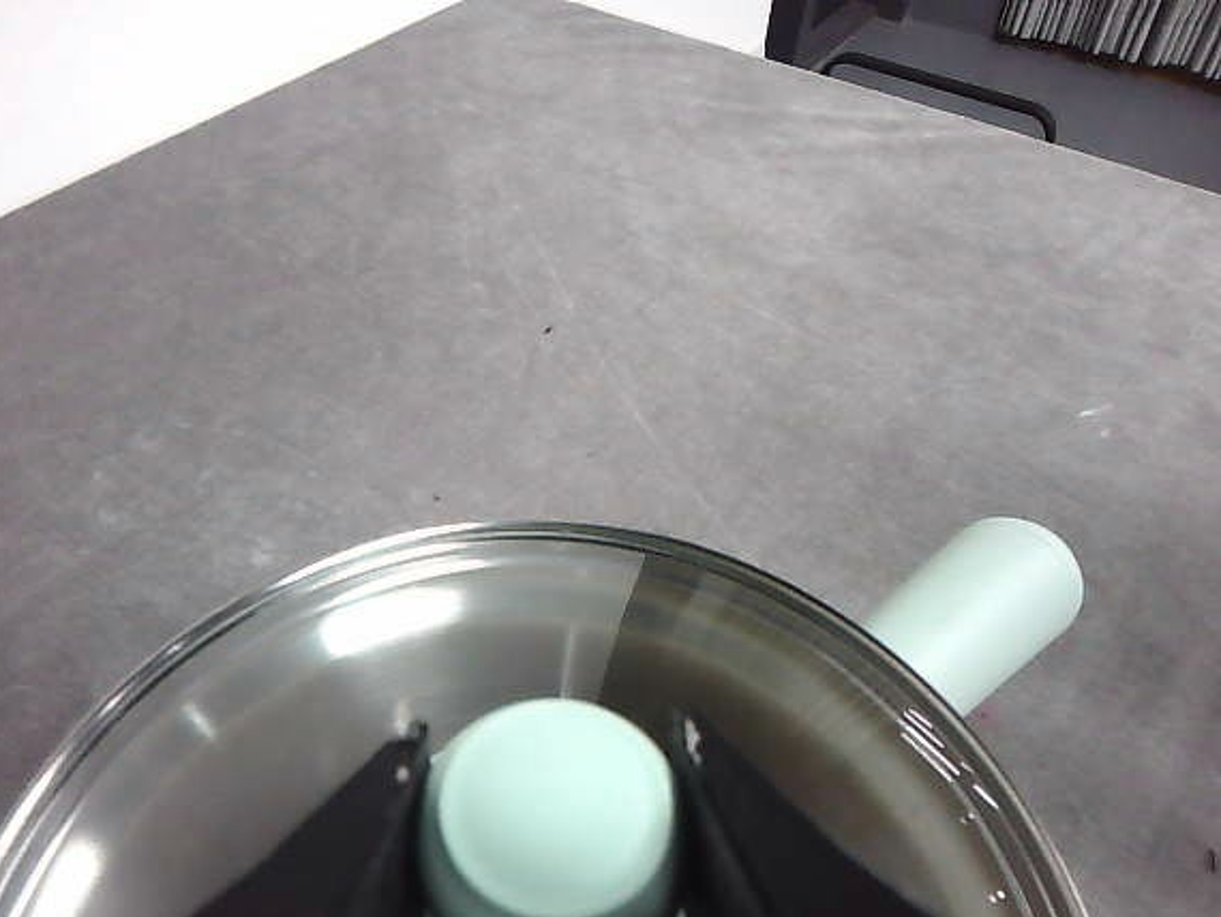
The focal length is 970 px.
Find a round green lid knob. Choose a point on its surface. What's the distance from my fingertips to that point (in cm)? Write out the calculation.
Where the fingertips would meet: pixel (559, 748), depth ≈ 12.3 cm
Round green lid knob: pixel (547, 815), depth ≈ 9.8 cm
Ahead = object depth − fingertip depth = 9.8 − 12.3 = -2.5 cm
Right of the fingertips ≈ -0.1 cm
Down from the fingertips ≈ 0.1 cm
Total distance = √(ahead² + right² + down²) = √((-2.5)² + (-0.1)² + 0.1²) = 2.5 cm
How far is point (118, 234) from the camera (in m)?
0.51
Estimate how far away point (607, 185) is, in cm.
57.6
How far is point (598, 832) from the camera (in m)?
0.10
